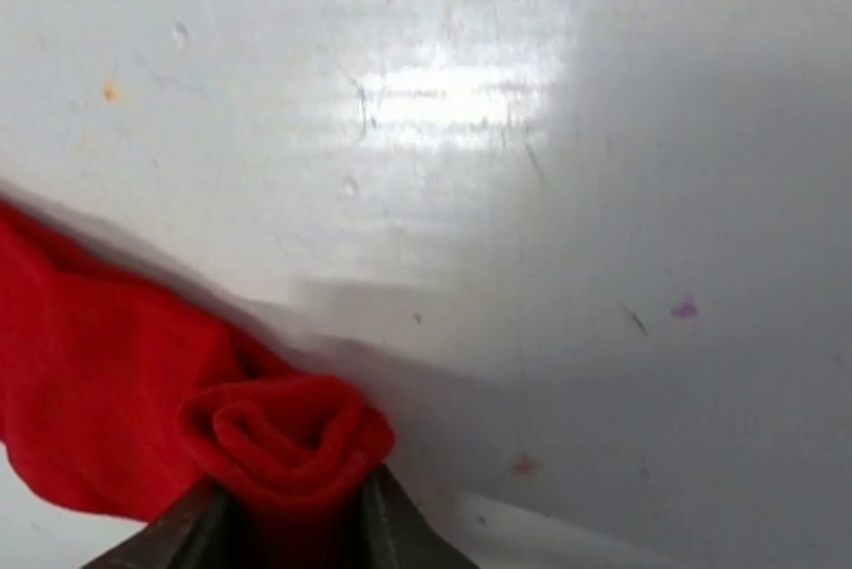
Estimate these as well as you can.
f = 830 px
What direction, left or right, puts the gripper in line with the red sock near (x=119, y=394)? left
Forward distance along the gripper's pointing direction, fingertips to the red sock near (x=119, y=394), in centimetres? 2.7
